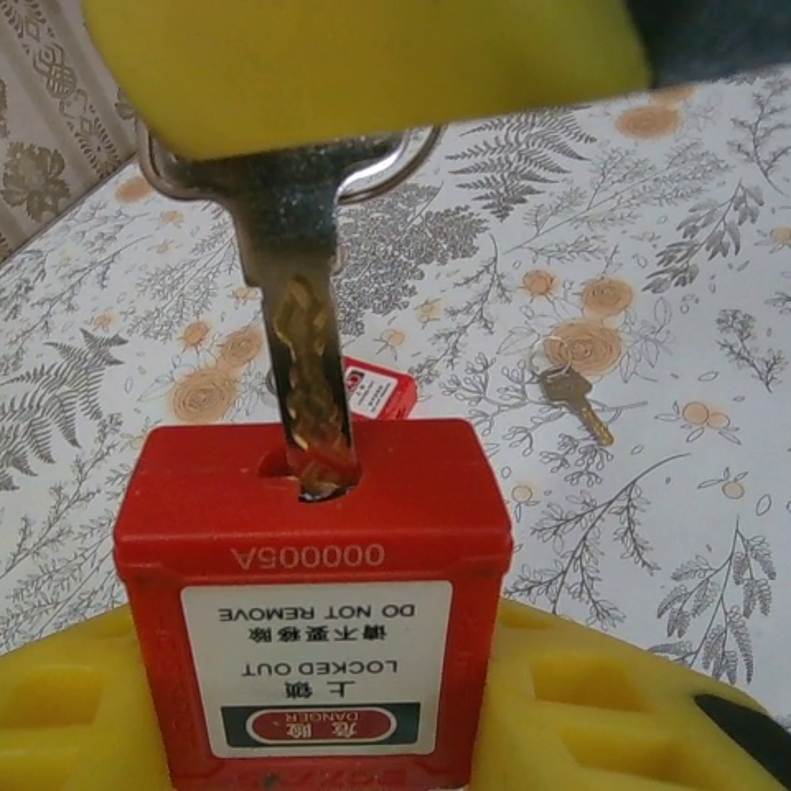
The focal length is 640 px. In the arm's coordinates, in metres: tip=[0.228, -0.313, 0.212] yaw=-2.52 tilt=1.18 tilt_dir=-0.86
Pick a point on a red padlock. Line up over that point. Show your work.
Red padlock: pixel (315, 562)
Spot straight below the gripper: (316, 631)
Gap right in the picture ~ 0.009 m
Gap up in the picture ~ -0.008 m, after correcting for the viewing angle (in raw pixels, the point is above the landing spot)
Picture right, in the arm's axes = (cos(yaw), sin(yaw)) = (cos(-2.52), sin(-2.52)) = (-0.813, -0.582)
Picture up, in the arm's axes = (-sin(yaw), cos(yaw)) = (0.582, -0.813)
Move = gap right * picture right + gap up * picture up = 0.009 * (-0.813, -0.582) + (-0.008) * (0.582, -0.813) = (-0.012, 0.001) m
New position = tip + move = (0.228, -0.313) + (-0.012, 0.001) = (0.216, -0.312) m
Distance to move = sqrt((-0.012)**2 + 0.001**2) = 0.012 m
Lined up already (within 0.02 m)? 0.012 < 0.02, so yes
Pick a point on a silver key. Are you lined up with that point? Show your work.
Silver key: pixel (302, 315)
Spot straight below the gripper: (316, 631)
Gap right in the picture ~ 0.012 m, after correcting for the viewing angle (in raw pixels, the point is left of the landing spot)
Gap up in the picture ~ 0.011 m
Picture right, in the arm's axes = (cos(yaw), sin(yaw)) = (cos(-2.52), sin(-2.52)) = (-0.813, -0.582)
Picture up, in the arm's axes = (-sin(yaw), cos(yaw)) = (0.582, -0.813)
Move = gap right * picture right + gap up * picture up = 0.012 * (-0.813, -0.582) + 0.011 * (0.582, -0.813) = (-0.003, -0.016) m
New position = tip + move = (0.228, -0.313) + (-0.003, -0.016) = (0.225, -0.329) m
Distance to move = sqrt((-0.003)**2 + (-0.016)**2) = 0.016 m
Lined up (within 0.02 m)? 0.016 < 0.02, so yes
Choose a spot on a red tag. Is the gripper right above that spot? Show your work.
Red tag: pixel (379, 388)
Spot straight below the gripper: (316, 631)
Gap right in the picture ~ -0.001 m
Gap up in the picture ~ 0.193 m
Picture right, in the arm's axes = (cos(yaw), sin(yaw)) = (cos(-2.52), sin(-2.52)) = (-0.813, -0.582)
Picture up, in the arm's axes = (-sin(yaw), cos(yaw)) = (0.582, -0.813)
Move = gap right * picture right + gap up * picture up = -0.001 * (-0.813, -0.582) + 0.193 * (0.582, -0.813) = (0.113, -0.156) m
New position = tip + move = (0.228, -0.313) + (0.113, -0.156) = (0.341, -0.469) m
Distance to move = sqrt(0.113**2 + (-0.156)**2) = 0.193 m
Lined up (within 0.02 m)? 0.193 >= 0.02, so no
